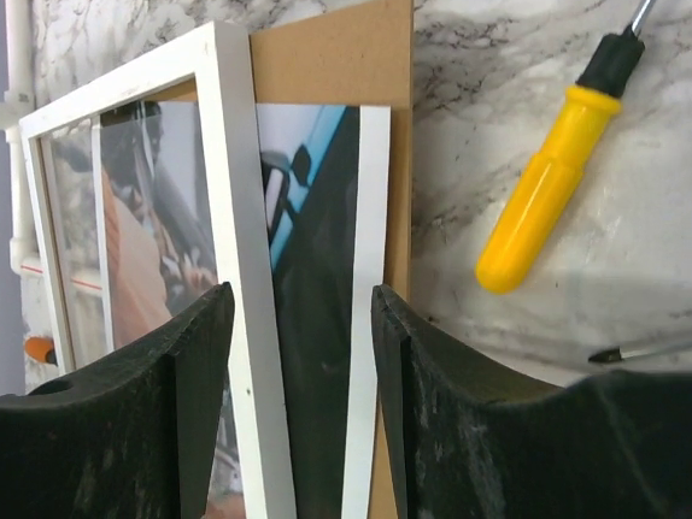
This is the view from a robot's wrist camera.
(1) Distance, please: fingertips to the screwdriver @ (549, 181).
Solution: 97 mm.
(2) Does the brown backing board @ (345, 55) lie left or right of the jaws?
Solution: Right.
(3) What advance is still needed to bring the fingertips level with the brown backing board @ (345, 55)?
Solution: 100 mm.
